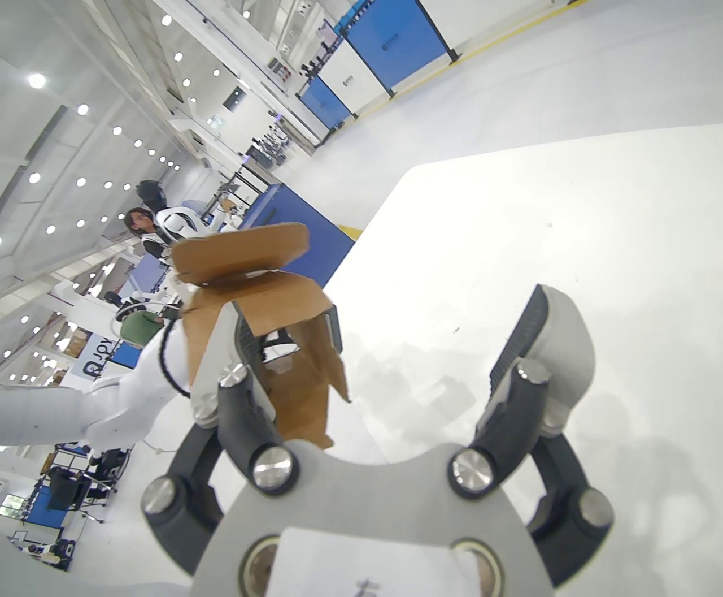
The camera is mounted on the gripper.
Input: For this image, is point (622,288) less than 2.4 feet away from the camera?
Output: Yes.
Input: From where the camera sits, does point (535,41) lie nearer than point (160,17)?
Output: Yes.
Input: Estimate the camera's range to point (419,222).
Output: ~2.1 feet.
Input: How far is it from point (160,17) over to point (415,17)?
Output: ~13.0 feet.
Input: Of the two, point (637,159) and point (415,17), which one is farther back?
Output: Point (415,17).
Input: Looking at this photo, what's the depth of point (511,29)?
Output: ~8.8 feet.
